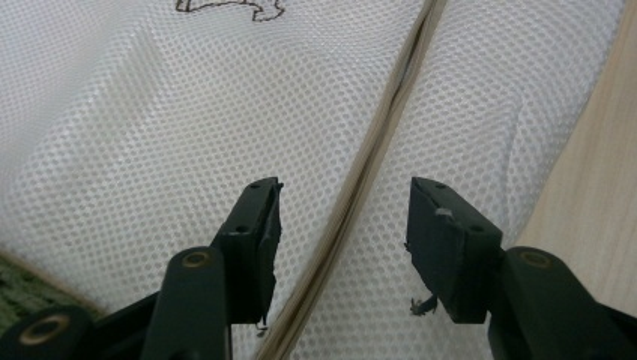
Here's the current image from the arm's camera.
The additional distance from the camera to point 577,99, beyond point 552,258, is 8.3 centimetres.
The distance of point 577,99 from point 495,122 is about 4.1 centimetres.
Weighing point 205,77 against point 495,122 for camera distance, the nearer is point 495,122.
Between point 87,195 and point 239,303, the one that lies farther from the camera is point 87,195.
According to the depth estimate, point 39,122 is 18.7 centimetres from the camera.
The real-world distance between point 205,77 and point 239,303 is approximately 14.6 centimetres.
